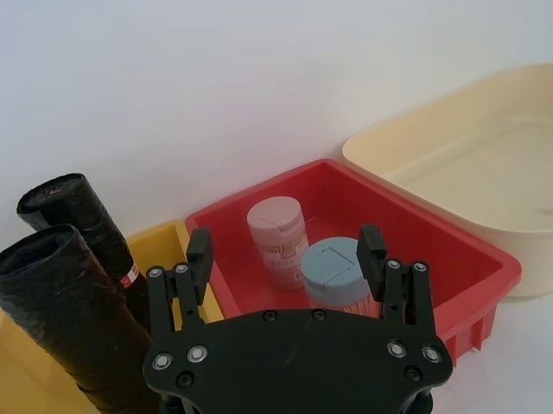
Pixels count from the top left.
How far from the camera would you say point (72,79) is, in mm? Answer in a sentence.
Point (72,79) appears at a camera distance of 298 millimeters.

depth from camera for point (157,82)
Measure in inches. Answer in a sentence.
The distance from the camera to point (157,82) is 12.6 inches.

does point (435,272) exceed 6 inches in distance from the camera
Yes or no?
Yes.

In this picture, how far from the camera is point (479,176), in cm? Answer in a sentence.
Relative to the camera, point (479,176) sits at a depth of 41.1 centimeters.

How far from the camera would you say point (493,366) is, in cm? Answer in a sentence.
Along the camera's viewing axis, point (493,366) is 21.7 centimeters out.

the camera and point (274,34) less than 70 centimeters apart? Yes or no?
Yes.

